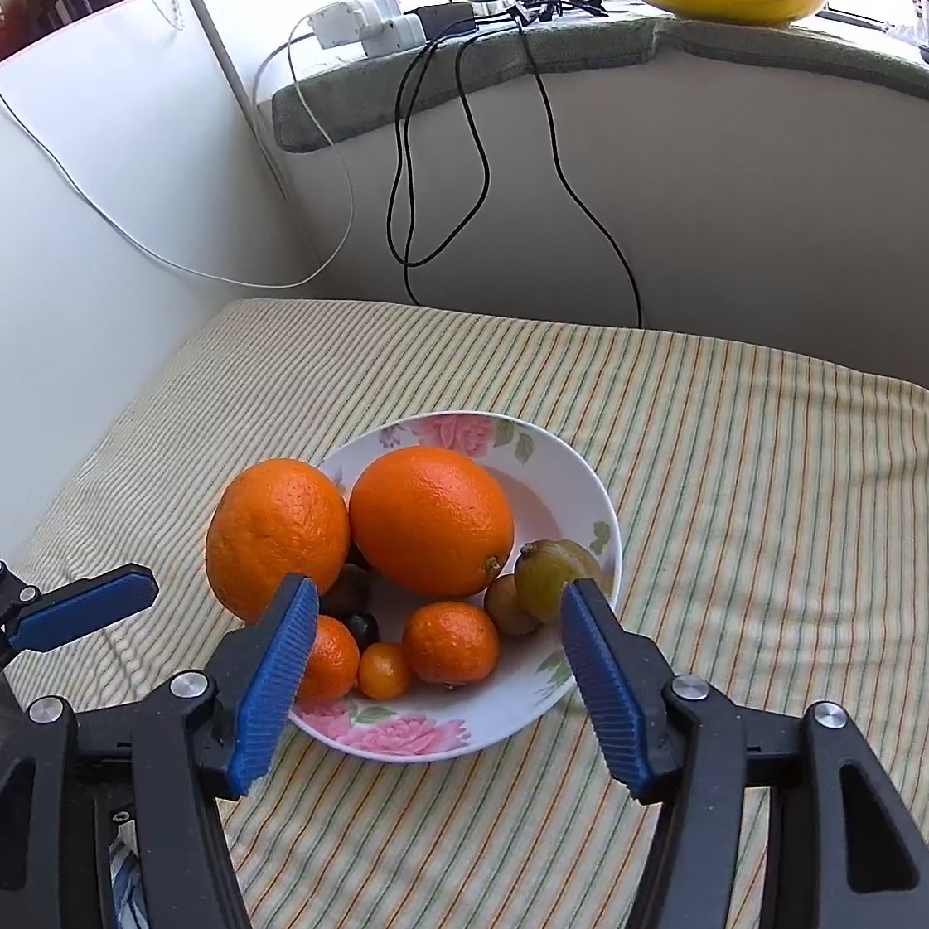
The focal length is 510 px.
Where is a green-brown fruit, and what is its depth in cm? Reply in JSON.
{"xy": [548, 563], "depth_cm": 18.1}
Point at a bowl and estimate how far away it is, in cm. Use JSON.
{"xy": [557, 495], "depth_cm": 23.2}
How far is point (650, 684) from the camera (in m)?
0.075
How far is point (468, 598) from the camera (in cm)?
21.9
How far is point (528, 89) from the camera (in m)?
0.328
